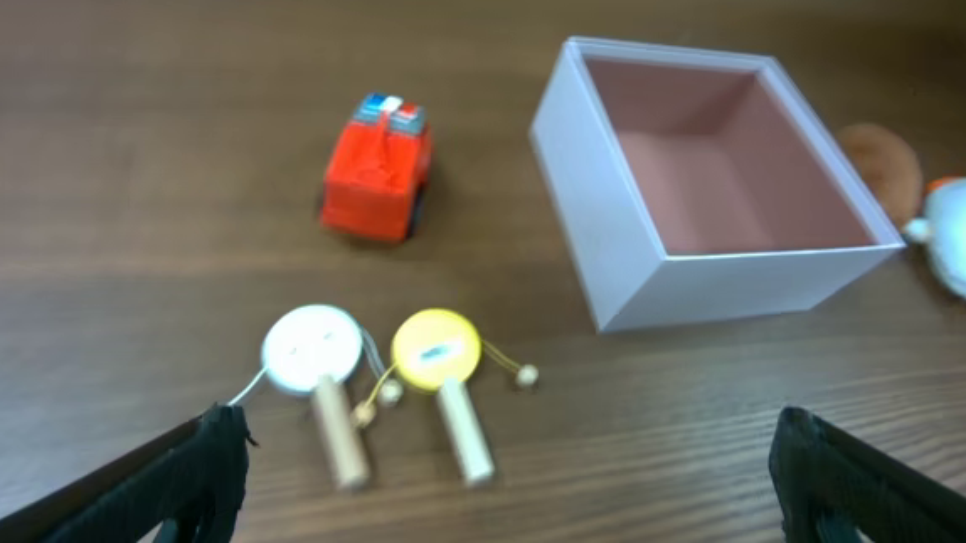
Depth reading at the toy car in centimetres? approximately 30.6 centimeters
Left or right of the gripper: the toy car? left
